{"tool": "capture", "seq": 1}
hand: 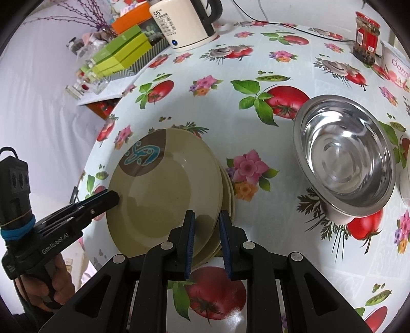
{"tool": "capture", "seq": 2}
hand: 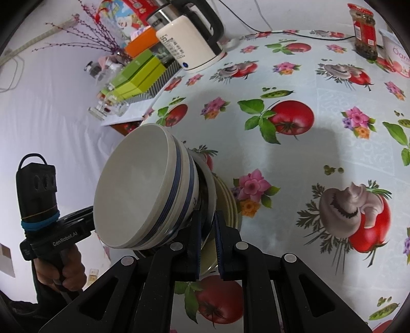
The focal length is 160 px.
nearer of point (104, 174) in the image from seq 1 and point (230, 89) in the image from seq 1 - point (230, 89) in the image from seq 1
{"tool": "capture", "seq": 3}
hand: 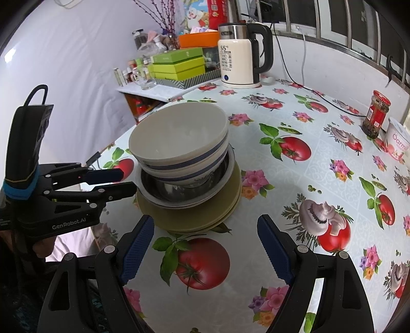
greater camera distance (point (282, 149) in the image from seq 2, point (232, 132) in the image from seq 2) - point (232, 132) in the image from seq 2
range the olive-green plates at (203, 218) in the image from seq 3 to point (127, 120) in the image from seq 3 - 1173 millimeters
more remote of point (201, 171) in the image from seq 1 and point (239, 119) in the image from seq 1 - point (239, 119) in the image from seq 1
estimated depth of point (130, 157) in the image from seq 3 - 320 millimeters
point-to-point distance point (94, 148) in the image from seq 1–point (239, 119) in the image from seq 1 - 334 millimeters
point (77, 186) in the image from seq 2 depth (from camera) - 879 millimeters
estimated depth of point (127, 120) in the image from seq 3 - 1073 millimeters
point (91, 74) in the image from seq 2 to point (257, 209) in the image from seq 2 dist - 1231 millimeters
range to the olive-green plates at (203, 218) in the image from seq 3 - 178 millimeters
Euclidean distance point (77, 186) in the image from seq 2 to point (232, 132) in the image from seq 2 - 1181 millimeters
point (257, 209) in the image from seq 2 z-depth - 164 millimeters
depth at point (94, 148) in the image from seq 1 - 310 millimeters
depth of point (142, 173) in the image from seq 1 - 174 millimeters
